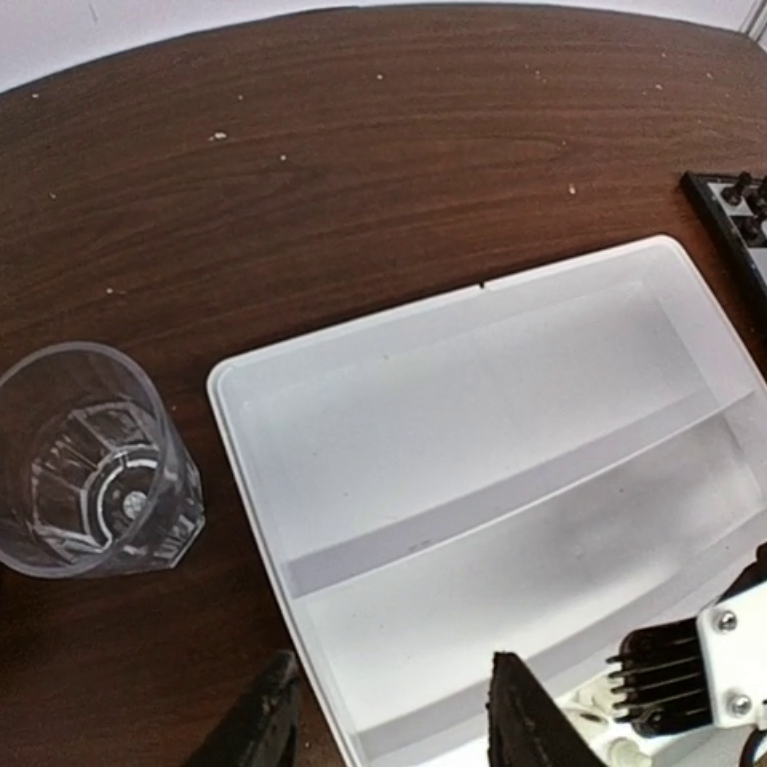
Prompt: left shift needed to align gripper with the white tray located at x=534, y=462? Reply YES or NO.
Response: NO

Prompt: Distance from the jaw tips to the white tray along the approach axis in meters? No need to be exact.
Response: 0.16 m

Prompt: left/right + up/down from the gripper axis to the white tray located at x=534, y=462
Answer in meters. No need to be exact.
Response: 0.07 m right, then 0.05 m down

